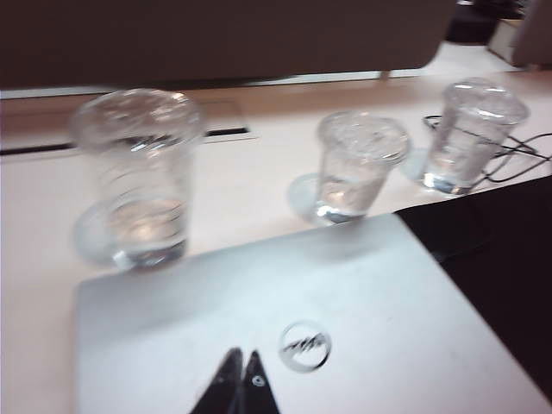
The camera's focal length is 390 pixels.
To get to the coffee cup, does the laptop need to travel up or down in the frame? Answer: Up.
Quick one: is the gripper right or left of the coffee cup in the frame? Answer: Left.
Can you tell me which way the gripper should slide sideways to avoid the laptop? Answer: Left.
